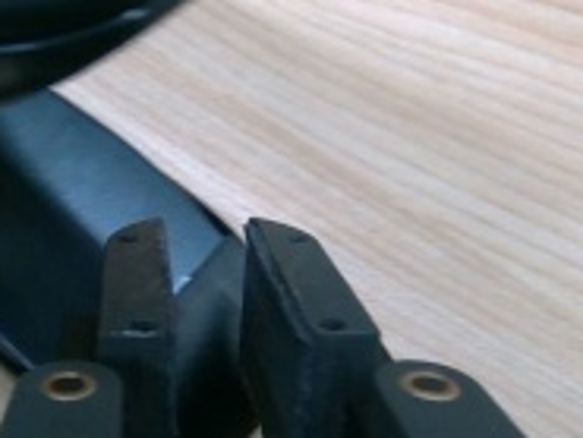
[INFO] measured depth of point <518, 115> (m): 0.168
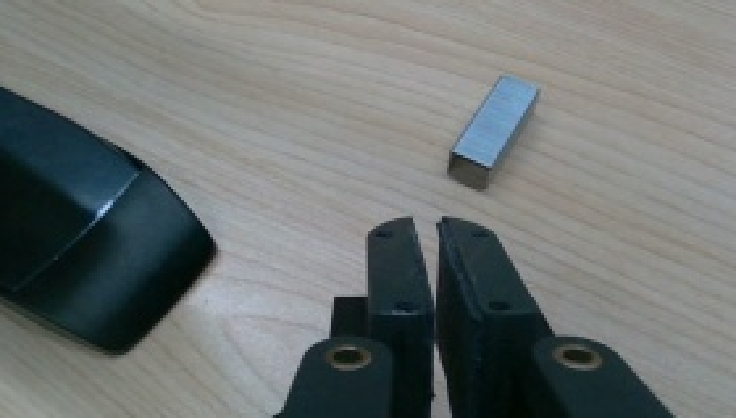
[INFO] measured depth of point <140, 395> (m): 0.135
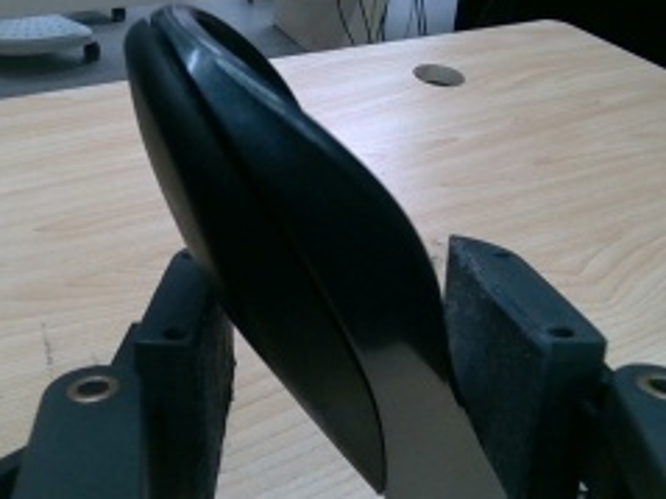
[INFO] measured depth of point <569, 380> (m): 0.074
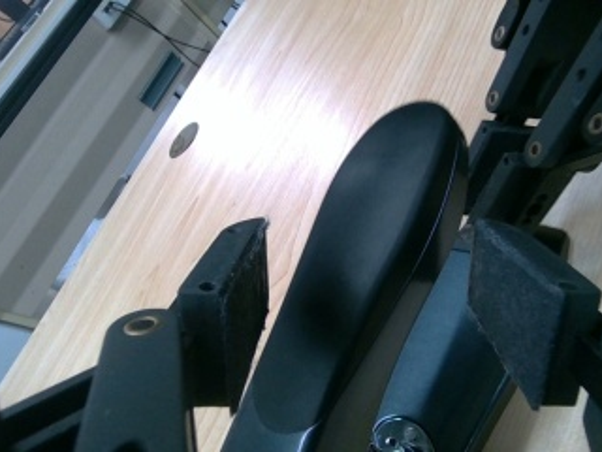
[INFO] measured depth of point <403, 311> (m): 0.087
